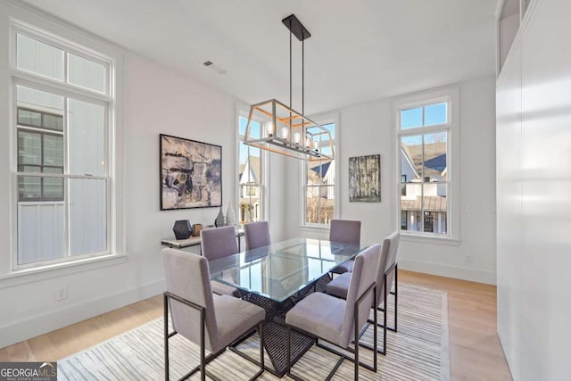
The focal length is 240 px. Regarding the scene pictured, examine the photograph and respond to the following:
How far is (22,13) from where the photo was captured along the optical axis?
7.16 feet

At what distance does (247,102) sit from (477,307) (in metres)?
4.57

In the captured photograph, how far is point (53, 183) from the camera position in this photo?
246cm

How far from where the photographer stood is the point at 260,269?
2.22 meters

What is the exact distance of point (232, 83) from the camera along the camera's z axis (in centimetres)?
378

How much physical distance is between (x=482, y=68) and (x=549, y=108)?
2810 millimetres

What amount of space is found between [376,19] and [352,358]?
311cm

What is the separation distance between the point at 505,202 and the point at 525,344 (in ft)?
3.40

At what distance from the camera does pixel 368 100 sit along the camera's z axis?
449cm

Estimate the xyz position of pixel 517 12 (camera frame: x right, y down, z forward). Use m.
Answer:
(2.00, -1.54, 2.09)

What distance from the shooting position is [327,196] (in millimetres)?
5242

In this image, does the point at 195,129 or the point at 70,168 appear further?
the point at 195,129

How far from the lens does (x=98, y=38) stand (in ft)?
8.70

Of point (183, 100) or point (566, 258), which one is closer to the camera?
point (566, 258)

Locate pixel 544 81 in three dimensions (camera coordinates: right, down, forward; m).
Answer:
(1.36, -0.57, 1.27)

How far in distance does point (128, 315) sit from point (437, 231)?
455cm

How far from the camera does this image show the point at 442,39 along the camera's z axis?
2.70 m

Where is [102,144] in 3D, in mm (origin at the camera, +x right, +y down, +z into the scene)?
(-2141, -542, 2824)

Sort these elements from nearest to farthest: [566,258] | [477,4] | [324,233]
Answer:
[566,258]
[477,4]
[324,233]

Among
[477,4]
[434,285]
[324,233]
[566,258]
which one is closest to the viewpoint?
[566,258]

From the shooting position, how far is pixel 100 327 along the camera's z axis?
7.98 ft

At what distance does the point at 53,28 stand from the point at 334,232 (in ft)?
12.6

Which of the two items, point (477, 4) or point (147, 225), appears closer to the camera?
point (477, 4)
